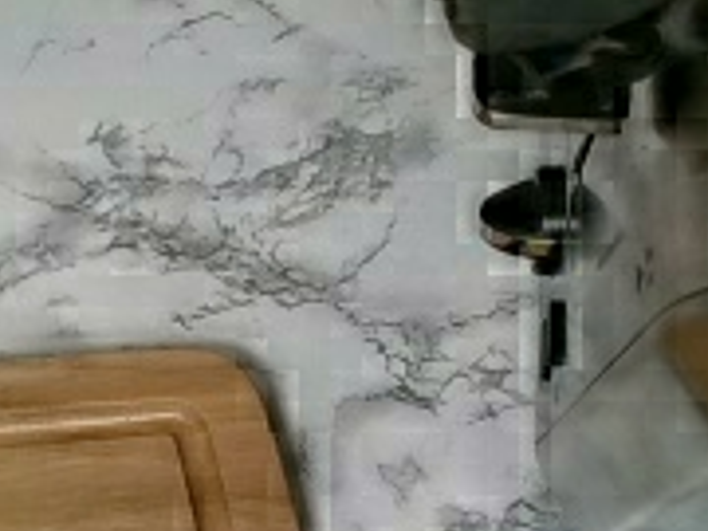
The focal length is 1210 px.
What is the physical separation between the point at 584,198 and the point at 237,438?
0.118 m

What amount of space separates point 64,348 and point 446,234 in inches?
4.54

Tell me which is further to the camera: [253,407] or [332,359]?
[332,359]

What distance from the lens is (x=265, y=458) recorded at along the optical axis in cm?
31.9

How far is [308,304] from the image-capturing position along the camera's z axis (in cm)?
35.1

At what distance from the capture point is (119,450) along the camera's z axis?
320 mm

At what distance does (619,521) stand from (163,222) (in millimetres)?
167

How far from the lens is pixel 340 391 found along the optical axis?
0.343 m

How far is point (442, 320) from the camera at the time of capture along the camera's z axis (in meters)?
0.349

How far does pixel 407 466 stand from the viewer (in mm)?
335

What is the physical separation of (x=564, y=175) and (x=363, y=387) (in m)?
0.094

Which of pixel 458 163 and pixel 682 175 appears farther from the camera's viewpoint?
pixel 458 163

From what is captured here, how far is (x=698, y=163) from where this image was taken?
190 mm

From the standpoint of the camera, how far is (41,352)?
0.348 m

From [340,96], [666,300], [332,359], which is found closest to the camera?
[666,300]

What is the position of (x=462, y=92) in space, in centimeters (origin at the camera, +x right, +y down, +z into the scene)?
(3.3, -5.3, 37.1)

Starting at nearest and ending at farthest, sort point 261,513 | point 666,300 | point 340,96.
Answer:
1. point 666,300
2. point 261,513
3. point 340,96

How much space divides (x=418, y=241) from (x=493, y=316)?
0.031m

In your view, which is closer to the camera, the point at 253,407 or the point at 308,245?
the point at 253,407

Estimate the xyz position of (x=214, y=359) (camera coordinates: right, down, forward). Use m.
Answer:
(-0.038, 0.026, 0.329)

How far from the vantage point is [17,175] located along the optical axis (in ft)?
1.198

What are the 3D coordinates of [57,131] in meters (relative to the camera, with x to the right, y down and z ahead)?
(-0.090, -0.040, 0.369)

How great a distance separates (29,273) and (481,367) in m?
0.134
